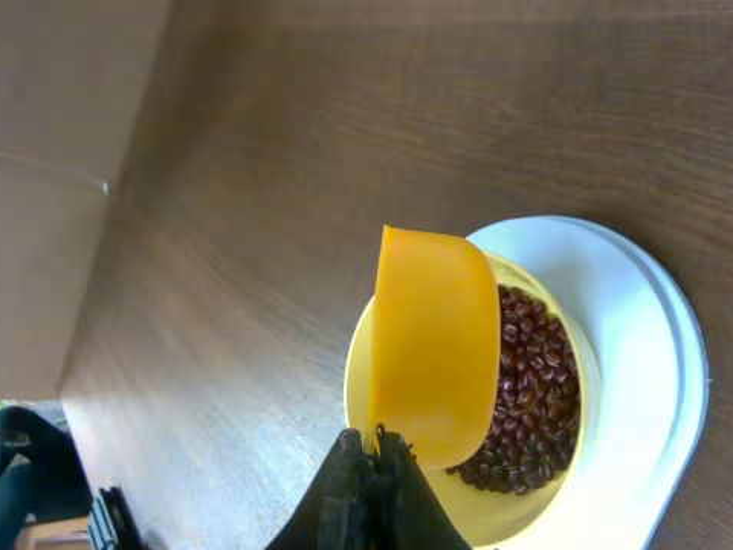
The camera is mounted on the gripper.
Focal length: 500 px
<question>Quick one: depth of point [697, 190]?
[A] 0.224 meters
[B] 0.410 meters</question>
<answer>A</answer>
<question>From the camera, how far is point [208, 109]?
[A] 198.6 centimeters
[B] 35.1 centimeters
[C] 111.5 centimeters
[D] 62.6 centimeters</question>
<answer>D</answer>
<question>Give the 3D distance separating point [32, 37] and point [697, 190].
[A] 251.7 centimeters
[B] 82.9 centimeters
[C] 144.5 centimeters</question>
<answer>B</answer>
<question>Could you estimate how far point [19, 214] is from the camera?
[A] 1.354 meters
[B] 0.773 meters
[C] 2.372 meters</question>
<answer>B</answer>
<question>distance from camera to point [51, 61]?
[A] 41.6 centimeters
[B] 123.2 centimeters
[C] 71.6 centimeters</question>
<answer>C</answer>
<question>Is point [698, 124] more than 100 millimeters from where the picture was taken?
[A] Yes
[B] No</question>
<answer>A</answer>
